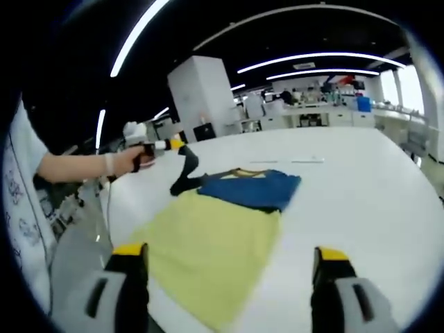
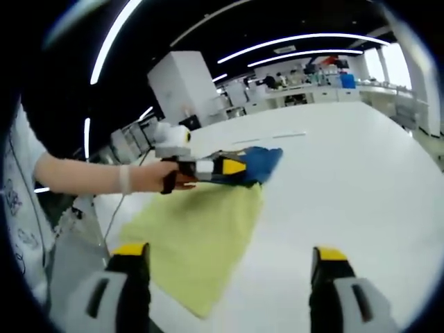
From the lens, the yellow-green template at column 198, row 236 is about 23.6cm away.
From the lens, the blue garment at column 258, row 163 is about 35.8cm away.
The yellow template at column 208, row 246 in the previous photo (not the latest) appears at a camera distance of 26.4cm.
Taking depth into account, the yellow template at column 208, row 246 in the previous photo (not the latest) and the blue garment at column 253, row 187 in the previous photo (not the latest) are 20.4cm apart.
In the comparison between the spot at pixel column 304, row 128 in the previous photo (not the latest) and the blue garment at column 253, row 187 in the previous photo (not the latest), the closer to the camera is the blue garment at column 253, row 187 in the previous photo (not the latest).
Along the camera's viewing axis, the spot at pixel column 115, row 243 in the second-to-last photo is 32.9cm out.
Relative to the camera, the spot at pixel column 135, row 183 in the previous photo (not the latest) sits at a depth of 86.1cm.
